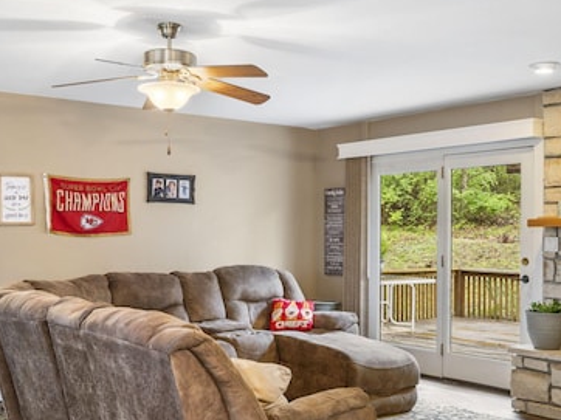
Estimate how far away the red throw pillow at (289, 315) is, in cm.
605.1
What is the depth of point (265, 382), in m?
2.84
